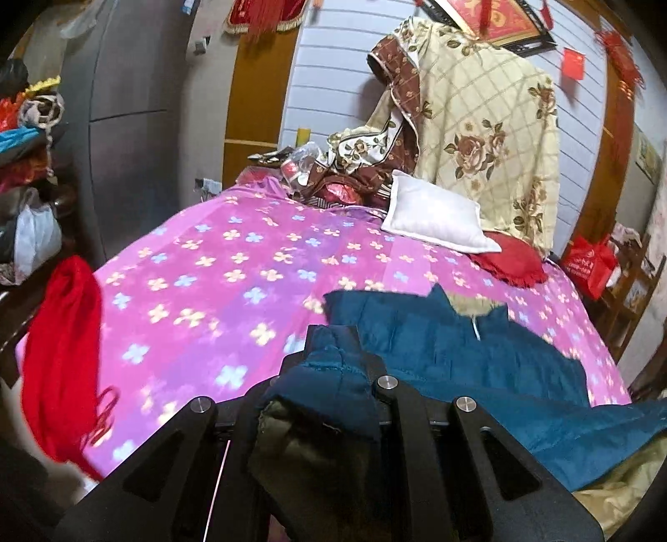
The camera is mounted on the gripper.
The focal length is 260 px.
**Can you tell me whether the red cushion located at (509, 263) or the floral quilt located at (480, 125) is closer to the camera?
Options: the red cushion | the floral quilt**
the red cushion

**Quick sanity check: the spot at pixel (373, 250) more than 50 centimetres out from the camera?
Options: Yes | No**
Yes

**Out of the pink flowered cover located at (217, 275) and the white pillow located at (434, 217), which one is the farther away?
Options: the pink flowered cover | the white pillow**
the white pillow

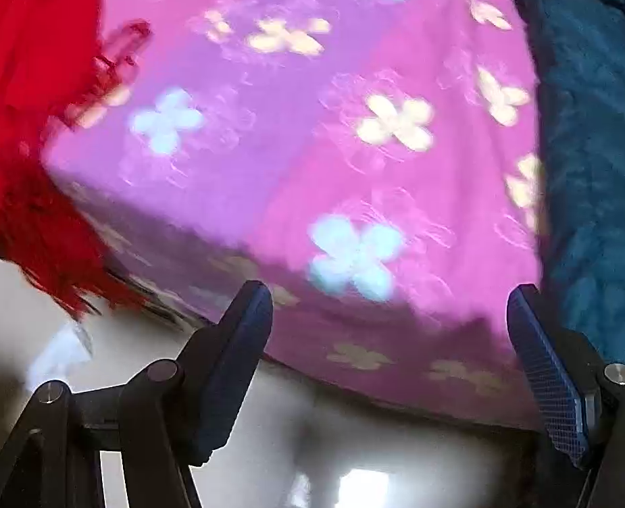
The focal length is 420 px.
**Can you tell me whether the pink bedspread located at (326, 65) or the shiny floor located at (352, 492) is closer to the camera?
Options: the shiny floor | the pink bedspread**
the pink bedspread

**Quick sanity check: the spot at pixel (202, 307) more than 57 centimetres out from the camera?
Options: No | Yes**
No

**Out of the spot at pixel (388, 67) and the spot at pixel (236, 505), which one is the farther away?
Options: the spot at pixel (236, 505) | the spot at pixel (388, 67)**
the spot at pixel (236, 505)

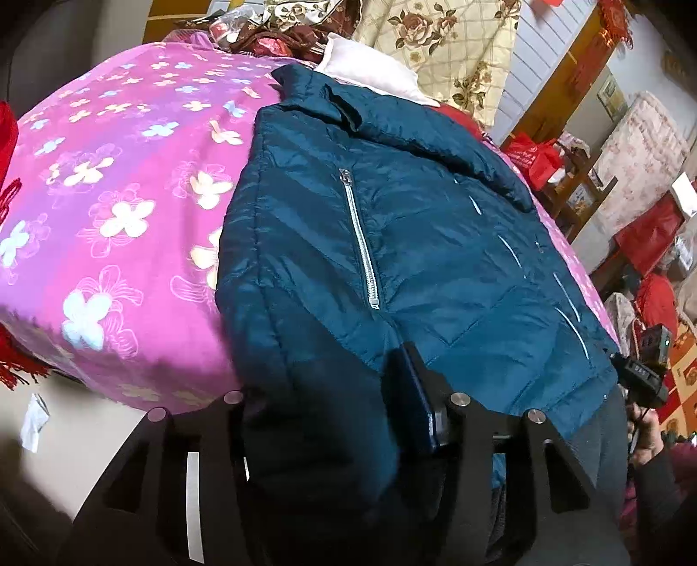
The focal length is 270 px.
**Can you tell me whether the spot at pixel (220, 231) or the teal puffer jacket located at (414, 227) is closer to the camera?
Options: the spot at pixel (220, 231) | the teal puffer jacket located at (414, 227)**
the spot at pixel (220, 231)

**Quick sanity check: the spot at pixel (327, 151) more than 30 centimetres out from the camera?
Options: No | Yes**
No

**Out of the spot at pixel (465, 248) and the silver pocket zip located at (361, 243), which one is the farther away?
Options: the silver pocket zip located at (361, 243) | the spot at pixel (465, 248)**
the spot at pixel (465, 248)

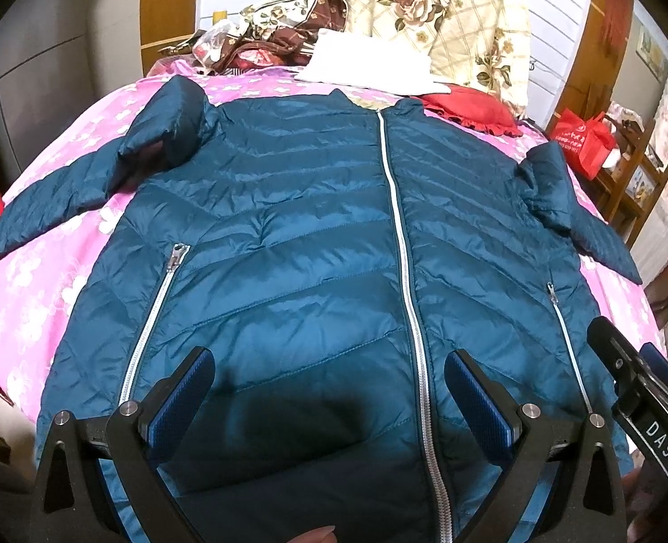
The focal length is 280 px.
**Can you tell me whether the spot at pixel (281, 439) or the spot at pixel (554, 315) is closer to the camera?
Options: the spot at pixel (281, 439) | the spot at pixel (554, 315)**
the spot at pixel (281, 439)

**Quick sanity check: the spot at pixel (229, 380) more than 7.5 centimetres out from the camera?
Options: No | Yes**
Yes

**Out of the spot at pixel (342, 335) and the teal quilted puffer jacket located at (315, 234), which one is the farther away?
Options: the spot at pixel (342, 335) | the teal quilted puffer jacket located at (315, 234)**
the teal quilted puffer jacket located at (315, 234)

